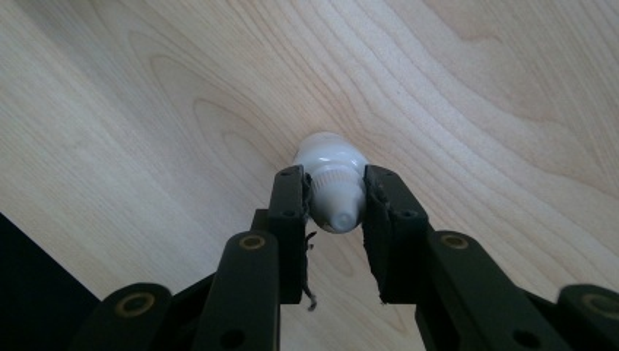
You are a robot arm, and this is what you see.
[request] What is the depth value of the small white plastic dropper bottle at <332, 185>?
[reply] Maybe 0.098 m.
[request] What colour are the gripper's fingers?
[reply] Black
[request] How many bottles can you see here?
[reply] There is one bottle.
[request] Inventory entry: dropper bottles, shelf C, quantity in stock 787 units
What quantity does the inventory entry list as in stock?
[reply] The entry lists 787 units in stock.
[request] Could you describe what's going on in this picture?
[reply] A black two-fingered gripper is seen from above, with its jaws on either side of a small white plastic bottle with a ridged cap. Beneath it is a pale wood-grain surface, and a dark area shows at the lower left.
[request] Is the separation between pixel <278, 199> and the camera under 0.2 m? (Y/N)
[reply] Y.
